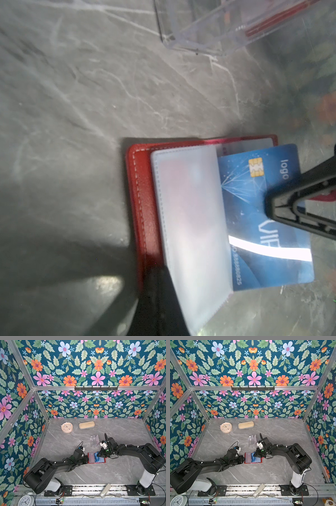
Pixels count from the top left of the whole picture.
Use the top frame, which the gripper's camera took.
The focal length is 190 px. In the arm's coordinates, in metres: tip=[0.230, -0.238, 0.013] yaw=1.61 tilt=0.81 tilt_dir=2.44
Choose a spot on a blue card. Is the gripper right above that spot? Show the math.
Blue card: pixel (239, 180)
Where the gripper would land: (147, 269)
Gap right in the picture ≈ 0.059 m
Gap up in the picture ≈ 0.046 m
Picture right, in the arm's axes = (cos(yaw), sin(yaw)) = (cos(1.61), sin(1.61)) = (-0.039, 0.999)
Picture up, in the arm's axes = (-sin(yaw), cos(yaw)) = (-0.999, -0.039)
Move = gap right × picture right + gap up × picture up = 0.059 × (-0.039, 0.999) + 0.046 × (-0.999, -0.039) = (-0.048, 0.057) m
Goal = tip + move = (0.230, -0.238) + (-0.048, 0.057) = (0.182, -0.181) m
Distance to move = √((-0.048)² + 0.057²) = 0.075 m
Lined up (within 0.02 m)? 0.075 ≥ 0.02, so no
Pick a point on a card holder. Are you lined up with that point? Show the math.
Card holder: pixel (143, 204)
Where the gripper would land: (147, 269)
Gap right in the picture ≈ -0.008 m
Gap up in the picture ≈ 0.034 m
Picture right, in the arm's axes = (cos(yaw), sin(yaw)) = (cos(1.61), sin(1.61)) = (-0.039, 0.999)
Picture up, in the arm's axes = (-sin(yaw), cos(yaw)) = (-0.999, -0.039)
Move = gap right × picture right + gap up × picture up = -0.008 × (-0.039, 0.999) + 0.034 × (-0.999, -0.039) = (-0.034, -0.009) m
Goal = tip + move = (0.230, -0.238) + (-0.034, -0.009) = (0.196, -0.247) m
Distance to move = √((-0.034)² + (-0.009)²) = 0.035 m
Lined up (within 0.02 m)? 0.035 ≥ 0.02, so no
